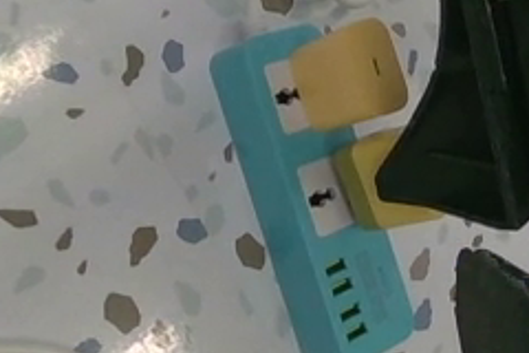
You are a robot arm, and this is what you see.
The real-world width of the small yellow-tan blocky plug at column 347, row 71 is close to 48 millimetres.
